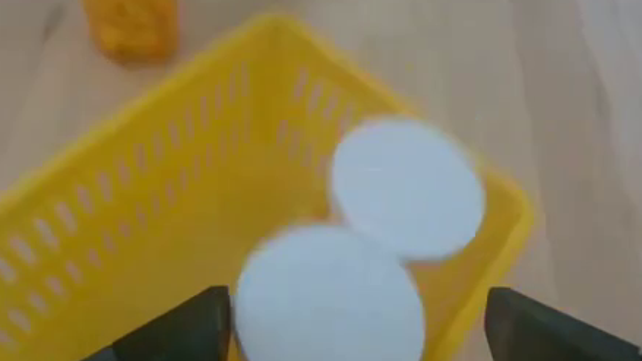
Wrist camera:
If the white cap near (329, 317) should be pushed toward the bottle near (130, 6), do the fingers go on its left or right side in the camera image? right
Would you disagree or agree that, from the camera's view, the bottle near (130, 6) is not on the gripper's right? agree
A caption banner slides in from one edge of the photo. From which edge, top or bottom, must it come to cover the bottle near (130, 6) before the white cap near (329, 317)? top
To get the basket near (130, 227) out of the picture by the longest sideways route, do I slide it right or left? right
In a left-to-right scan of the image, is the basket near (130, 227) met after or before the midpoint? before
